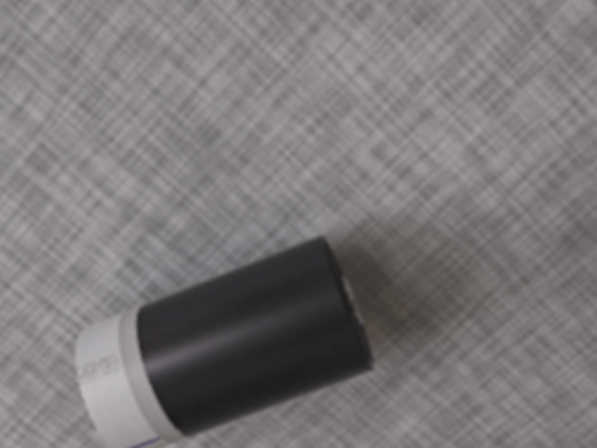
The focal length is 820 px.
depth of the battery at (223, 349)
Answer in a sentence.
Relative to the camera, the battery at (223, 349) sits at a depth of 6.8 in.
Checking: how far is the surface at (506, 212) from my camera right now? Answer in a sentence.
The surface at (506, 212) has a depth from the camera of 7.8 in.
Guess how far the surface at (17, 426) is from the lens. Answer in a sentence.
The surface at (17, 426) sits 8.4 in from the camera.
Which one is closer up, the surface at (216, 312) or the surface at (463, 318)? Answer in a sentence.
Between the surface at (216, 312) and the surface at (463, 318), the one closer to the camera is the surface at (216, 312).
